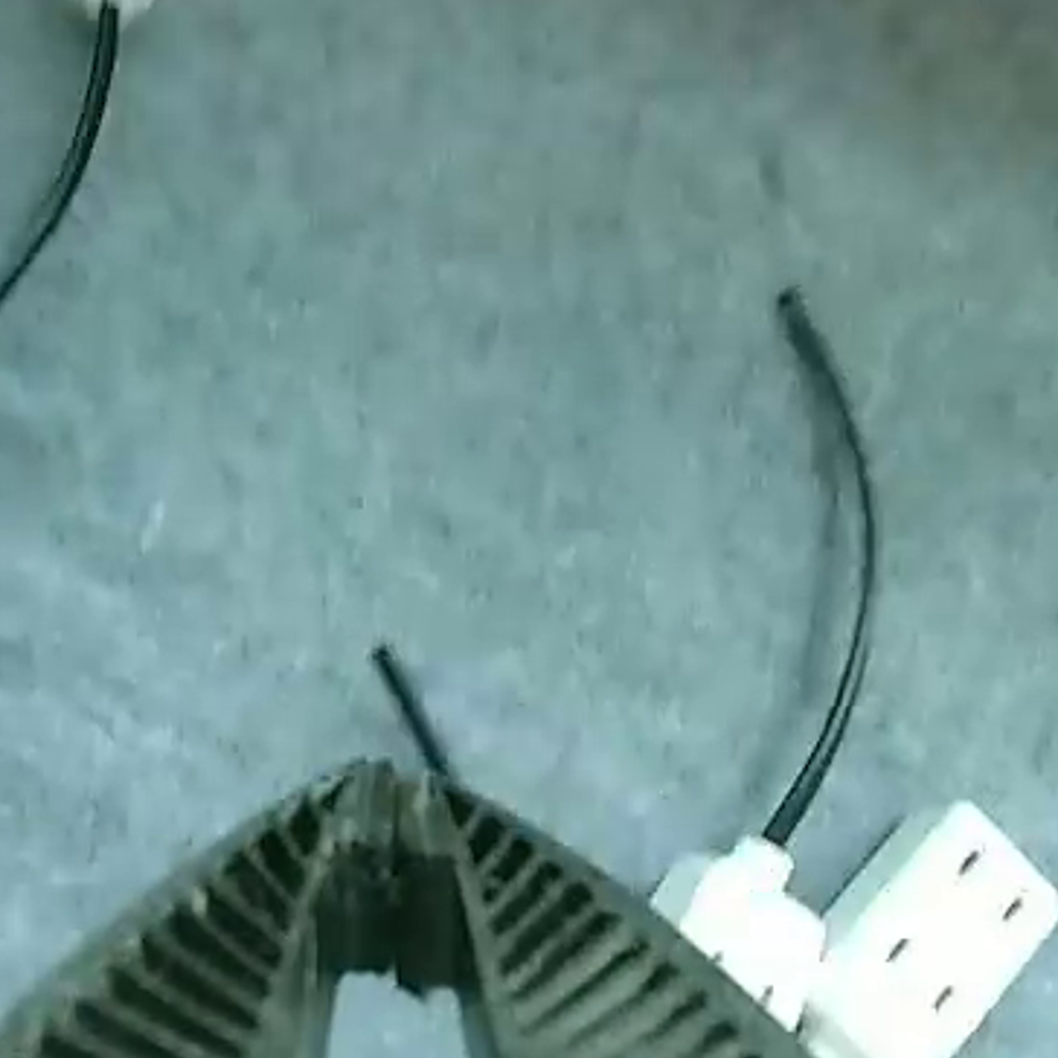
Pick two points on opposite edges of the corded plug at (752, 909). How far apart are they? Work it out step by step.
True span ≈ 3.2 cm
Endpoints: (692, 854), (816, 969)
Apparent span = sqrt((816 - 692)^2 + (969 - 854)^2) = 169 px
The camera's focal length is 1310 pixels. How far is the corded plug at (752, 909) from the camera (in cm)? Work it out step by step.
Depth = focal length * true span / apparent span = 1310 * 3.2 / 169 = 24.8 cm
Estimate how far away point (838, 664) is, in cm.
29.7
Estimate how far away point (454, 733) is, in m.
0.270
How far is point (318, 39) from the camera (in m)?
0.320
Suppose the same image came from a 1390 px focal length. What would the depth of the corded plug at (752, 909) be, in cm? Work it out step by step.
Depth = focal length * true span / apparent span = 1390 * 3.2 / 169 = 26.3 cm
